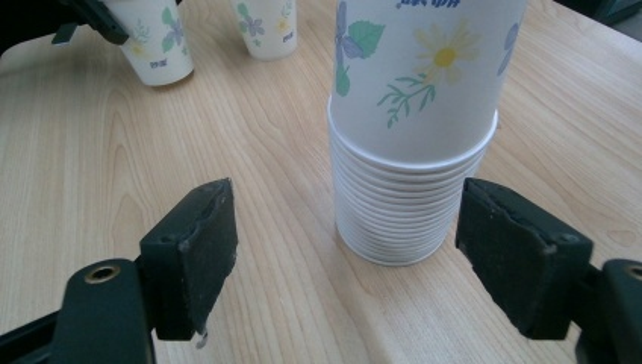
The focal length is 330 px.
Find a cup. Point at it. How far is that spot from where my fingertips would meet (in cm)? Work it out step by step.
Where the fingertips would meet: at (345, 206), depth ≈ 11.2 cm
Cup: at (265, 17), depth ≈ 29.8 cm
Forward = object depth - fingertip depth = 29.8 - 11.2 = 18.6 cm
Right of the fingertips ≈ -5.8 cm
Down from the fingertips ≈ -15.8 cm
Total distance = √(forward² + right² + down²) = √(18.6² + (-5.8)² + (-15.8)²) = 25.1 cm
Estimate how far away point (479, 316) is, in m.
0.177
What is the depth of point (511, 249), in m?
0.077
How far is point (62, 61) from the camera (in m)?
0.371
